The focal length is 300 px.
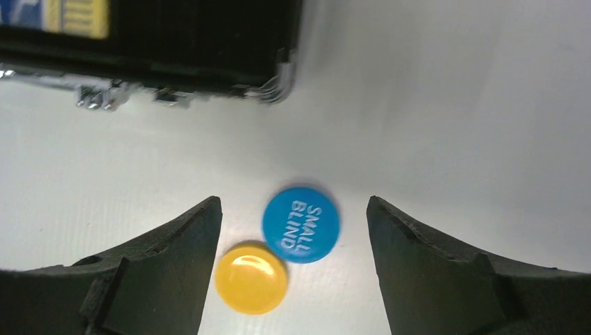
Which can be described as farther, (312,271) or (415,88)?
(312,271)

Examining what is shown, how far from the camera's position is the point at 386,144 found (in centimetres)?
18.2

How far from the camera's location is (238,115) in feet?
0.615

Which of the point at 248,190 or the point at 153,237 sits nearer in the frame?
the point at 153,237

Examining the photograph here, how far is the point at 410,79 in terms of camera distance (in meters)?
0.175

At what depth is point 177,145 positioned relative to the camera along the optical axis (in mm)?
194

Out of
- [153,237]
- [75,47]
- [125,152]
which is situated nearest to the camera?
[153,237]

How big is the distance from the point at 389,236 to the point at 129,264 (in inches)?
3.40

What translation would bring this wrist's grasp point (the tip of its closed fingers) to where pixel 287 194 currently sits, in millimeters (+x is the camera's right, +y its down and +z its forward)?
(-5, 0, 40)

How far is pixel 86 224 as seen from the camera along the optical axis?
0.209 metres

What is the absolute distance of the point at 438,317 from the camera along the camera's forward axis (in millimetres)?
76

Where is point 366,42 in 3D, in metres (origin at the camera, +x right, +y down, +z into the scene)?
(0.040, -0.072, 0.174)

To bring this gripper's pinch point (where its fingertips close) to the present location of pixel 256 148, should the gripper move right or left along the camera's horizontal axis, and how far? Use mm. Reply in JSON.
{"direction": "left", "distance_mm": 24}

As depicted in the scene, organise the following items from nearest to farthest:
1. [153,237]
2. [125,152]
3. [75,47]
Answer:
[153,237] < [75,47] < [125,152]

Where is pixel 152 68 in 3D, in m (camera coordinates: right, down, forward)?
(-0.071, -0.049, 0.147)

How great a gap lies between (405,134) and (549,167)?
0.284 ft

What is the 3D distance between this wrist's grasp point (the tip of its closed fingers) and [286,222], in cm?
4.6

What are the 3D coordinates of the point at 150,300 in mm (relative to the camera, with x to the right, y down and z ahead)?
(-37, 34, 75)

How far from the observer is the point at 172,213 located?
203 millimetres

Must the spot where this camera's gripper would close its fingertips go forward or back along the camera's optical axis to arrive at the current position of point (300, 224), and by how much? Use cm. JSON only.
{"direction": "forward", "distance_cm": 4.1}

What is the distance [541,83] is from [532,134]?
0.095 feet

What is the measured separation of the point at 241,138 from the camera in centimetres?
19.0

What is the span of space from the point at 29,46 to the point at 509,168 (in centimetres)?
27.1

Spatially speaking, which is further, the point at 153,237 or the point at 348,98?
the point at 348,98

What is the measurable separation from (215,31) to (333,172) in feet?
0.341

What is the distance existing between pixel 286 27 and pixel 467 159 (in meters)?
0.129

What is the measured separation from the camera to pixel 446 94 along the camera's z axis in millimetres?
175
